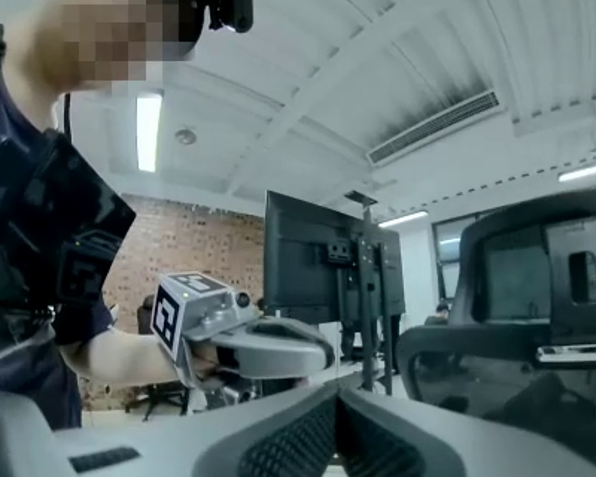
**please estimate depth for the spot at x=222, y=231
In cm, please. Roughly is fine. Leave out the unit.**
321

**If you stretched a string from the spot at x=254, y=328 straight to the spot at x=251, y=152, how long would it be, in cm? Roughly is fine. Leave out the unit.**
268

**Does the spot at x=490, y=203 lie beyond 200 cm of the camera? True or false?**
true

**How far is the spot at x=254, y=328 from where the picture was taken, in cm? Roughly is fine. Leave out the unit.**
22

